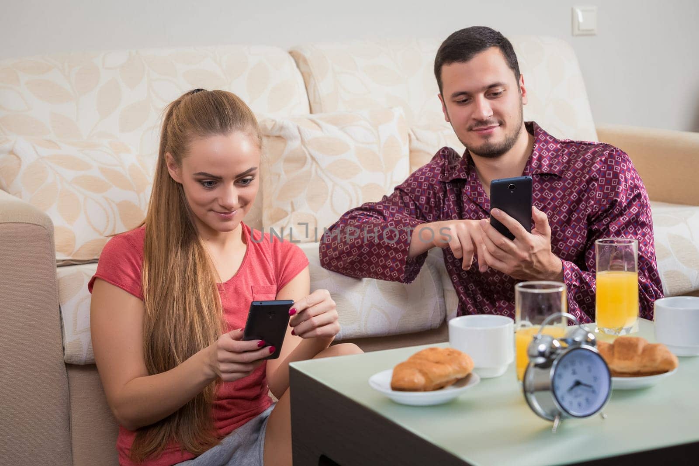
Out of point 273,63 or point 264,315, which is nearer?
point 264,315

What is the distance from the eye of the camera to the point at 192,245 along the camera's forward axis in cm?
138

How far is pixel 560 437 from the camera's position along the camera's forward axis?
0.74m

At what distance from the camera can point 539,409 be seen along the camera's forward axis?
74 centimetres

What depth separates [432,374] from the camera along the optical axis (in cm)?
81

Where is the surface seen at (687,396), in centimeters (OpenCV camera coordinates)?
(36, 17, 85)

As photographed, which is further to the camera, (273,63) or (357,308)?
(273,63)

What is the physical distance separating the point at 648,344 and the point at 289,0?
1940mm

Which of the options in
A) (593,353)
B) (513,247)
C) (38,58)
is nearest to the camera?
(593,353)

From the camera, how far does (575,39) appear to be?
3031mm

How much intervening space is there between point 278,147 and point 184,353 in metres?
0.81

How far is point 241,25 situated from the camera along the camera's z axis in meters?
2.48

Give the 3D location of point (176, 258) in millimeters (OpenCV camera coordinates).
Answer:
(-296, 44, 1353)

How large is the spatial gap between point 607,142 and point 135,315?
182 cm

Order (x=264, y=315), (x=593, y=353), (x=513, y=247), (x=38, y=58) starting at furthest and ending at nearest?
(x=38, y=58), (x=513, y=247), (x=264, y=315), (x=593, y=353)

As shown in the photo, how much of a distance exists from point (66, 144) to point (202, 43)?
0.71 m

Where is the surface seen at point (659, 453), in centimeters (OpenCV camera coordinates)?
(28, 20, 72)

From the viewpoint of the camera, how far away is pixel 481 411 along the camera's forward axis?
812mm

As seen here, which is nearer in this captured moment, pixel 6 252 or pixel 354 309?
pixel 6 252

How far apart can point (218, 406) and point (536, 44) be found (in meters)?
1.78

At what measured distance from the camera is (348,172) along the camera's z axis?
2.03 meters

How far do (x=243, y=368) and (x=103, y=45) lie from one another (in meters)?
1.49

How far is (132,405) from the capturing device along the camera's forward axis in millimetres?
1237
